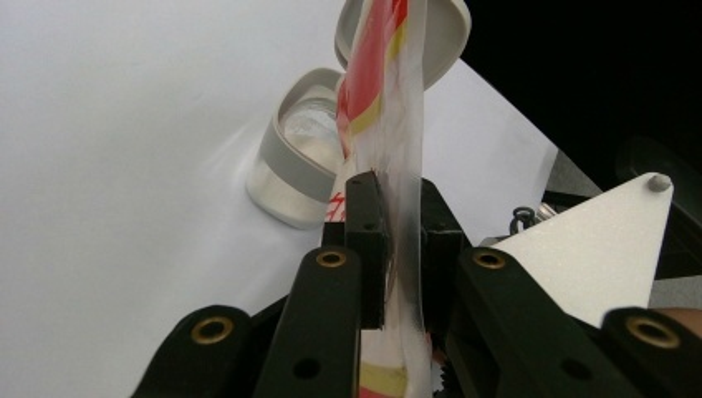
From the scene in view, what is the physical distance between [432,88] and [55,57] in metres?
0.357

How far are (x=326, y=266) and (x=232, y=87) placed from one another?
0.293 meters

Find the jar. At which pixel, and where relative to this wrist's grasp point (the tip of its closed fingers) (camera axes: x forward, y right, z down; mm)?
(292, 166), offset (106, -45, -22)

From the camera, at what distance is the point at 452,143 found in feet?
1.335

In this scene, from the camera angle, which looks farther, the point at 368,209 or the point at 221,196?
the point at 221,196

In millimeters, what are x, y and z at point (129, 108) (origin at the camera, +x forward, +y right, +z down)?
(280, -173, -71)

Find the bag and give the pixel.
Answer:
(389, 106)

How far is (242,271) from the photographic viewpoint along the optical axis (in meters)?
0.270

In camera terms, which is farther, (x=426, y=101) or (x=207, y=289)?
(x=426, y=101)

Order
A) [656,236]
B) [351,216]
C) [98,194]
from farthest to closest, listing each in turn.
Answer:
[98,194] > [656,236] > [351,216]

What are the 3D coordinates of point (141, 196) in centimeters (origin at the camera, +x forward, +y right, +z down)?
(26.1, -15.3, -0.2)

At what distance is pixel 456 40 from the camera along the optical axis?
0.205 m

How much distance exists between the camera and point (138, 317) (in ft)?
0.768

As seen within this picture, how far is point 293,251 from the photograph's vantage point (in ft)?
0.956

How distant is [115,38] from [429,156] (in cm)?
30.6

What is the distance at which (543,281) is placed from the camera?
110mm

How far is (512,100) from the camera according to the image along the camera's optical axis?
1278 mm

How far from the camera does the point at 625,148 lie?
40.6 centimetres
